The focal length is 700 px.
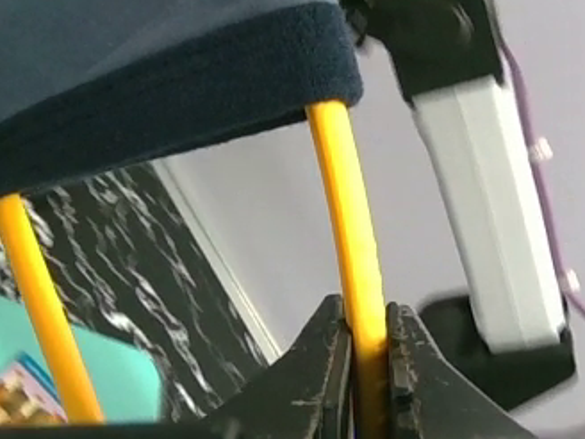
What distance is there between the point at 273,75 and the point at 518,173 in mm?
294

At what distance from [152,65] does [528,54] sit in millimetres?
716

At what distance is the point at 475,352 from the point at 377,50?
1.600ft

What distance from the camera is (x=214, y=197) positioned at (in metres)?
0.949

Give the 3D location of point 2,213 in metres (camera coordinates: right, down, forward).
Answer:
(-0.058, -0.001, 0.149)

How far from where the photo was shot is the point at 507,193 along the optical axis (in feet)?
1.287

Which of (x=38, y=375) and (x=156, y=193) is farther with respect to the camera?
(x=156, y=193)

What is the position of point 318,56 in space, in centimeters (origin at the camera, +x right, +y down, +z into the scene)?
(0.5, -2.8, 12.1)

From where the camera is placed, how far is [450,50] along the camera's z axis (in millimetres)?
356

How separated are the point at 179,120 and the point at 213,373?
2.331 feet

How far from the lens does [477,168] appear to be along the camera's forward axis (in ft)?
1.275

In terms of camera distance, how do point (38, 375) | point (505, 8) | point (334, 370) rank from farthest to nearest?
point (505, 8), point (38, 375), point (334, 370)

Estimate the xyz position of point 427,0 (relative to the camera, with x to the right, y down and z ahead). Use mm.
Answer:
(68, -110, 344)

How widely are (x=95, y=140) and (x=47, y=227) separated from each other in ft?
2.062

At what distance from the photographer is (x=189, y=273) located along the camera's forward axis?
86.2 centimetres

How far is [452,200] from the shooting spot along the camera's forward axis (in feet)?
1.325

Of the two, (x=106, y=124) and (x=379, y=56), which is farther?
(x=379, y=56)

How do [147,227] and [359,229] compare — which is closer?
[359,229]

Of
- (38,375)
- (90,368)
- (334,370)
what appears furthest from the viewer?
(90,368)

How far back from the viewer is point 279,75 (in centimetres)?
12.3

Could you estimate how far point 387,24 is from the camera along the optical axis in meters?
0.356

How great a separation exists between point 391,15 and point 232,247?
622 millimetres

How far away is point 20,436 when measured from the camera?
0.036 meters
